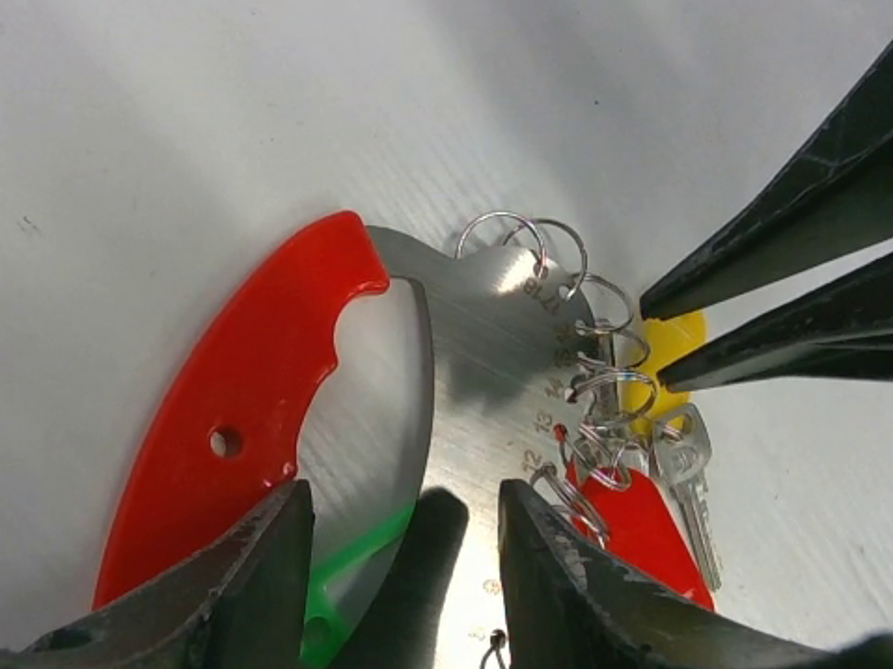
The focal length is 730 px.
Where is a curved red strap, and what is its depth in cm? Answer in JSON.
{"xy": [220, 444], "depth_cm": 14.2}
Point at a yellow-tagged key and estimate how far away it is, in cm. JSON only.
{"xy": [672, 338], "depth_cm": 20.4}
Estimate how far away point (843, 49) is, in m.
0.276
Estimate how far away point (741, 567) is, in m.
0.210
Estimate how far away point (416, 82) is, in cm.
18.0
